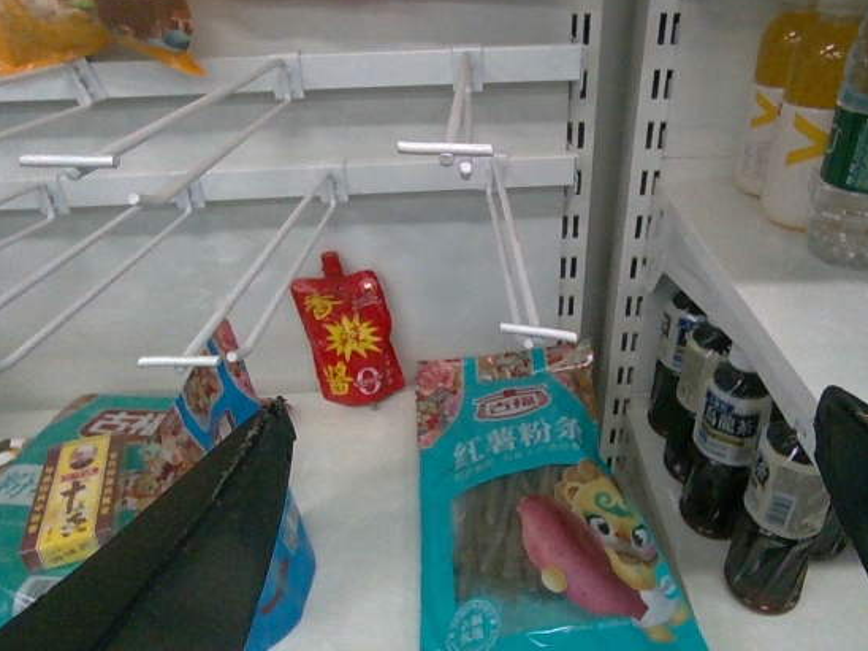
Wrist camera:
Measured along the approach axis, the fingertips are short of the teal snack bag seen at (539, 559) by 9 inches.
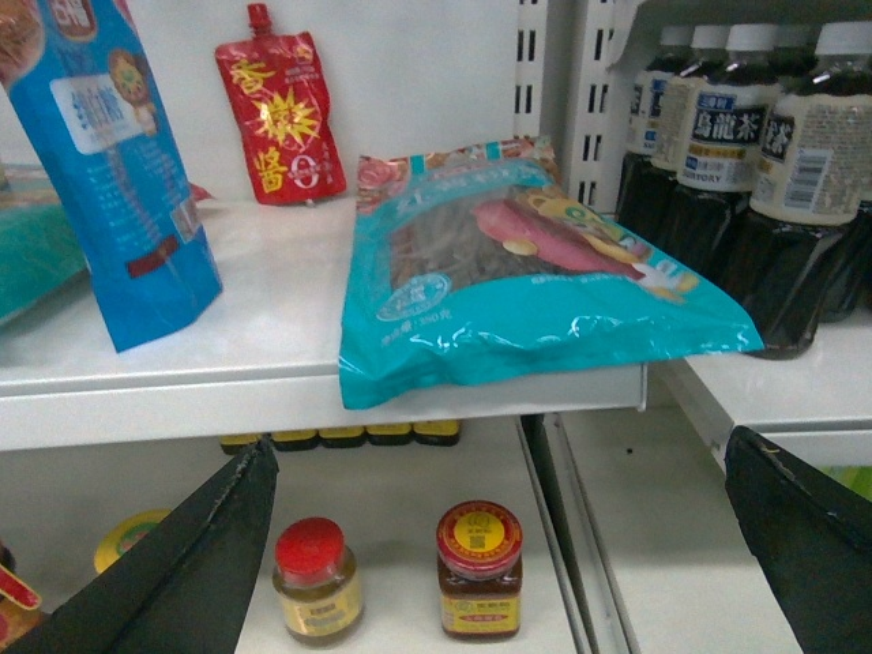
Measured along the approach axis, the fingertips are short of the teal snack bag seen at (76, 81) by 8 inches.
